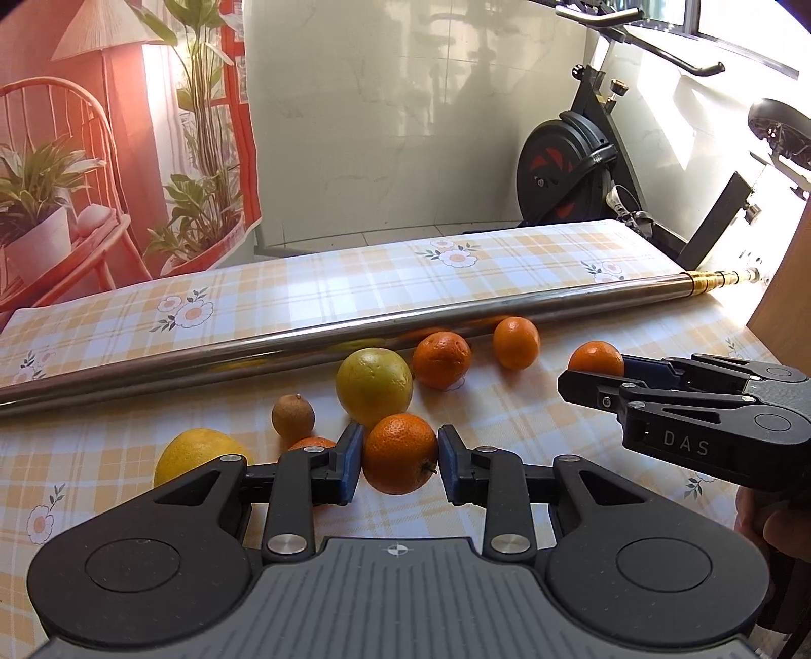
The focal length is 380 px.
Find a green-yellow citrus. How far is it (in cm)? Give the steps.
Location: (374, 388)
Opposite edges: (340, 402), (408, 367)
Size in pixels = sqrt((408 - 340)^2 + (402 - 367)^2) = 76 px
Actual size ≈ 4.5 cm
Distance = focal length * actual size / size in pixels = 380 * 4.5 / 76 = 22.5 cm
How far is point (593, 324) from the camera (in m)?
0.313
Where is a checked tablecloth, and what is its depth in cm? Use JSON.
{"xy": [507, 416], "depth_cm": 24.3}
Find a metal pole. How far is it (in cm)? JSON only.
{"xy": [304, 340], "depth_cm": 25.3}
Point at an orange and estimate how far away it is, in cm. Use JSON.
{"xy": [400, 454], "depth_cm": 13.0}
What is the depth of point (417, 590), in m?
0.049
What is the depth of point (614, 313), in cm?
32.6
